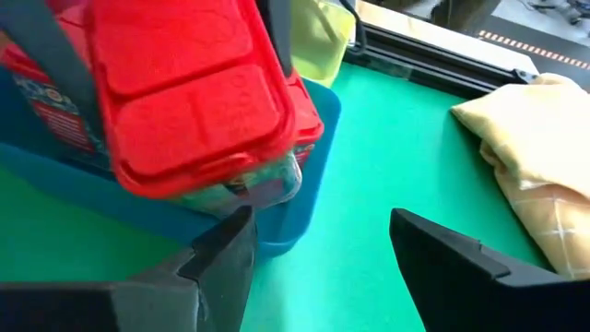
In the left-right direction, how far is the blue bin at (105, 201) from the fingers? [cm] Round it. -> 12 cm to the left
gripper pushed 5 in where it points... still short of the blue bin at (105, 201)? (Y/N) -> N
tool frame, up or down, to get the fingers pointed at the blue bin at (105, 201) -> down
